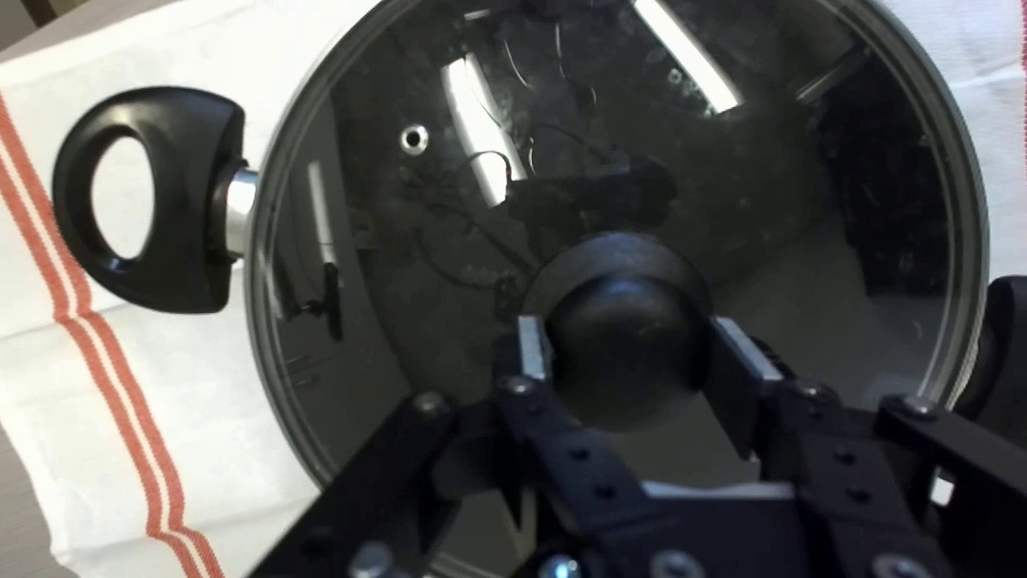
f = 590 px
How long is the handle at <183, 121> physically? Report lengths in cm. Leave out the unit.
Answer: 7.7
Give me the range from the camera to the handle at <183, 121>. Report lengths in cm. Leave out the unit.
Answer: 20.1
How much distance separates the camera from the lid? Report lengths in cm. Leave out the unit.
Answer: 18.5
